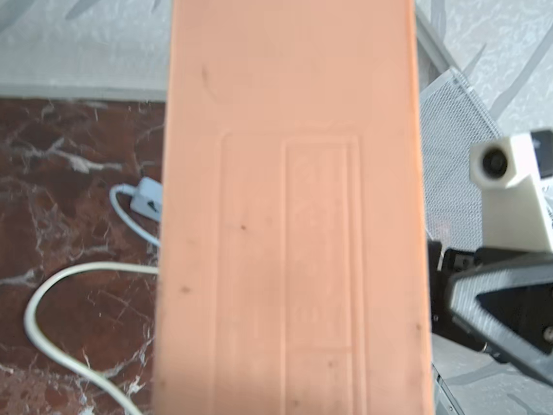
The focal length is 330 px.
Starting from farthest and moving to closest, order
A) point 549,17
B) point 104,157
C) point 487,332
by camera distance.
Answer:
point 549,17, point 104,157, point 487,332

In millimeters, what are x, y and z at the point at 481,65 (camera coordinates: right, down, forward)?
(388, -248, 621)

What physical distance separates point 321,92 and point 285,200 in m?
0.022

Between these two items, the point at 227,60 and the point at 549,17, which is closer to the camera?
the point at 227,60

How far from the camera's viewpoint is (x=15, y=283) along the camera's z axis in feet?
1.128

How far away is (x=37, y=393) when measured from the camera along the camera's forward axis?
306 millimetres

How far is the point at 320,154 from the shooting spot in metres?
0.065

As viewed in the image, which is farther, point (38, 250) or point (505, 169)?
point (38, 250)

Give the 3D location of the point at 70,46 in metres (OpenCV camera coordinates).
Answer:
(-0.281, -0.205, 0.487)

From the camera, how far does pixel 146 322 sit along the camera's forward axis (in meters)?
0.403

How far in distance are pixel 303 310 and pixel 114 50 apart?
58.9 cm

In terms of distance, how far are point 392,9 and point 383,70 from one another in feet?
0.042

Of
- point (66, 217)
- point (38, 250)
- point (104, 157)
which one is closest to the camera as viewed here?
point (38, 250)

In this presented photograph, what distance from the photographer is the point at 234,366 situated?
0.057 metres

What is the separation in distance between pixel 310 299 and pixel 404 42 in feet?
0.170

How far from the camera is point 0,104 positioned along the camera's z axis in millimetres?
433

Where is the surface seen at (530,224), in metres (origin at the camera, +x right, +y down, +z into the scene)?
(0.167, 0.011, 0.205)

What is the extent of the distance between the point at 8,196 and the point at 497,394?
0.972 metres

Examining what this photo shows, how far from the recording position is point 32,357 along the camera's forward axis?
1.047ft

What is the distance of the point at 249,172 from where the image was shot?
0.215ft

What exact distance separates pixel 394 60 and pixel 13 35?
0.525 metres

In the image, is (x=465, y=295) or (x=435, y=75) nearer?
(x=465, y=295)

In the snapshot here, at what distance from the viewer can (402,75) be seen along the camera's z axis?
67mm
